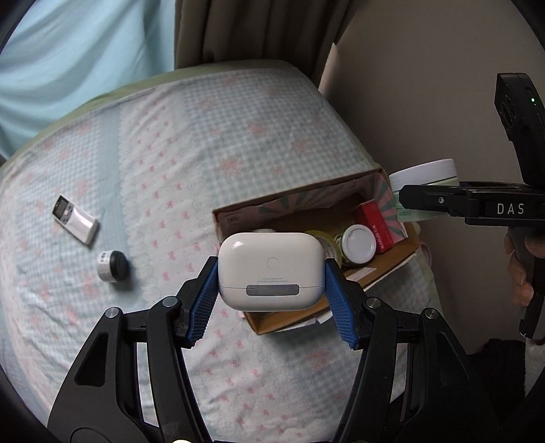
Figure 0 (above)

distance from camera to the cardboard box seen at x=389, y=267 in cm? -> Approx. 28.4 centimetres
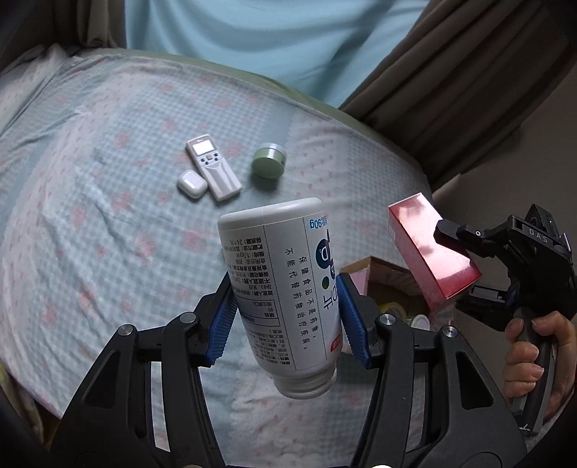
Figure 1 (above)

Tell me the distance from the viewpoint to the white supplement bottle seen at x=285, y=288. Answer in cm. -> Approx. 8.1 centimetres
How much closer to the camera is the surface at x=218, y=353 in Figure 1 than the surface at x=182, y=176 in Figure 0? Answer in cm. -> 31.2 centimetres
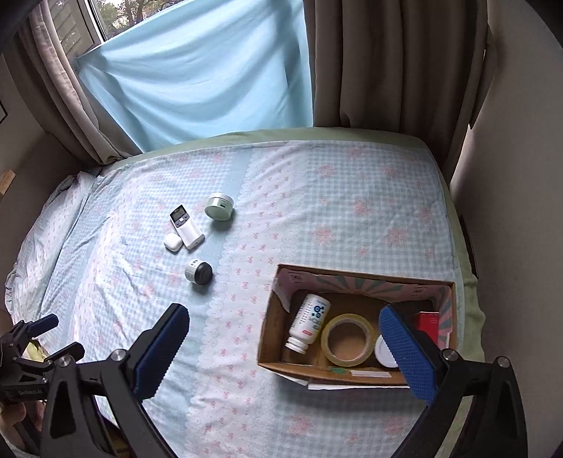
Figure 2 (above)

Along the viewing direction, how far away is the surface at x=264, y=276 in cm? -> Approx. 47.7 centimetres
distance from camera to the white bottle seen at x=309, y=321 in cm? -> Approx. 36.3 centimetres
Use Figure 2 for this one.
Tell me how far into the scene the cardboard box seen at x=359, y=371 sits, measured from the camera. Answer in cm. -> Approx. 29.5 centimetres
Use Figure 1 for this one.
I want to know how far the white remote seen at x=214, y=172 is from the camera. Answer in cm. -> Approx. 41.0 centimetres
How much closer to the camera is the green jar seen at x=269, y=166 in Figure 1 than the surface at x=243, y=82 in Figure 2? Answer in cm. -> 37.5 centimetres
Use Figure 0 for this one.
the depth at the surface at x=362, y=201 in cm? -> Approx. 42.6 centimetres
